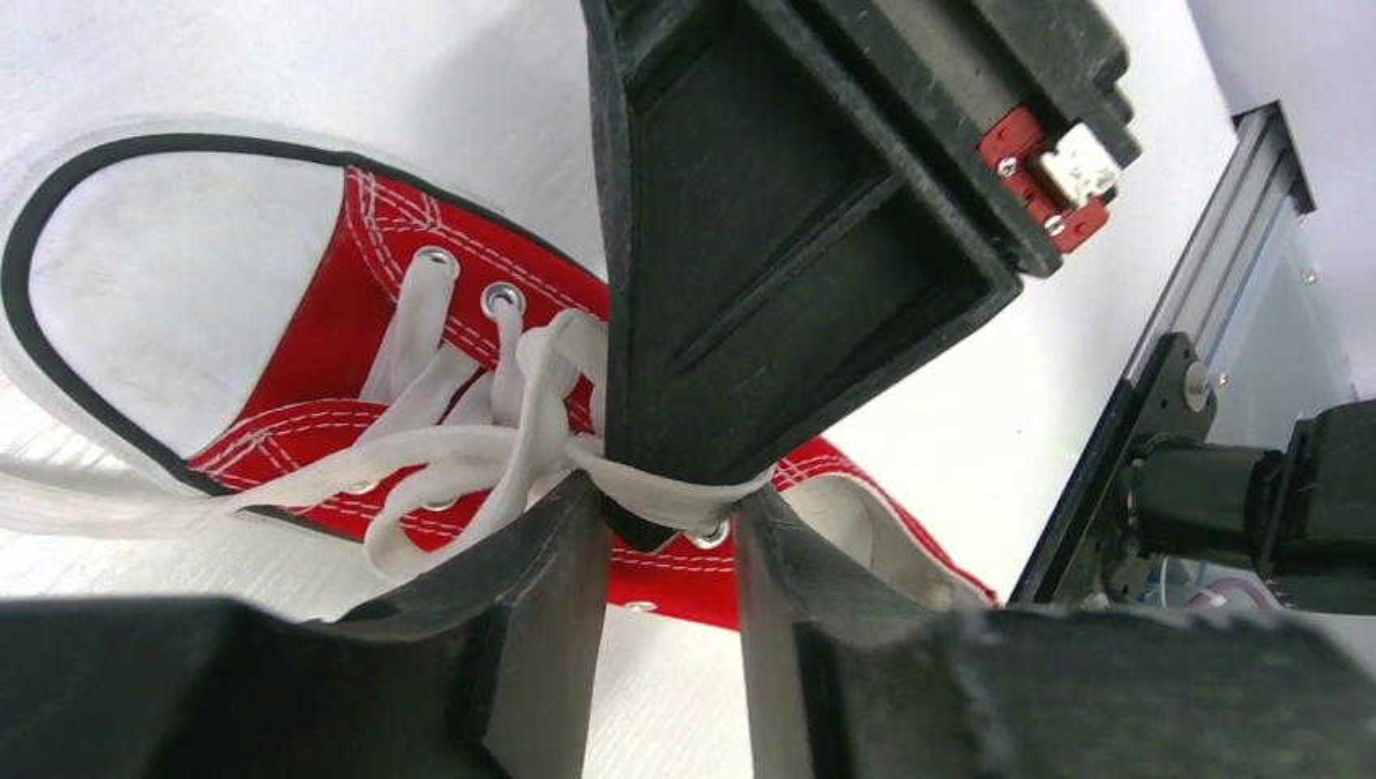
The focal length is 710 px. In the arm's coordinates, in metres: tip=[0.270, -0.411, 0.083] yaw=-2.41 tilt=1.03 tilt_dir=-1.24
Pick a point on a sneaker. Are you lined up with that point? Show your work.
Sneaker: pixel (312, 340)
Spot straight below the gripper: (554, 457)
Gap right in the picture ≈ -0.067 m
Gap up in the picture ≈ 0.028 m
Picture right, in the arm's axes = (cos(yaw), sin(yaw)) = (cos(-2.41), sin(-2.41)) = (-0.744, -0.668)
Picture up, in the arm's axes = (-sin(yaw), cos(yaw)) = (0.668, -0.744)
Move = gap right × picture right + gap up × picture up = -0.067 × (-0.744, -0.668) + 0.028 × (0.668, -0.744) = (0.069, 0.024) m
Goal = tip + move = (0.270, -0.411) + (0.069, 0.024) = (0.339, -0.387) m
Distance to move = √(0.069² + 0.024²) = 0.073 m
Lined up (within 0.02 m)? 0.073 ≥ 0.02, so no
